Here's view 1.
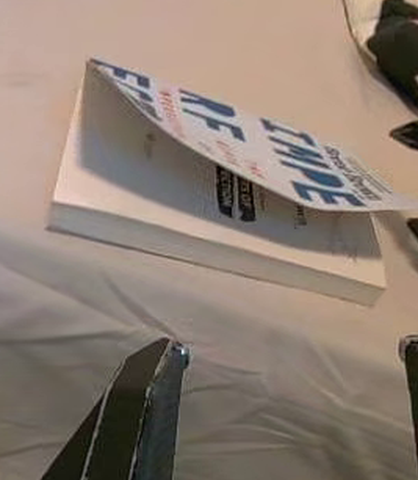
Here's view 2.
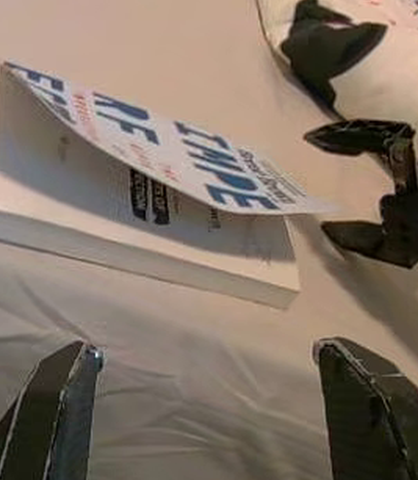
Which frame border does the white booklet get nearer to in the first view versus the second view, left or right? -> Right
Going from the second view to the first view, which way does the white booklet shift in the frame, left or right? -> Right
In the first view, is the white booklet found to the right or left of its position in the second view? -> Right
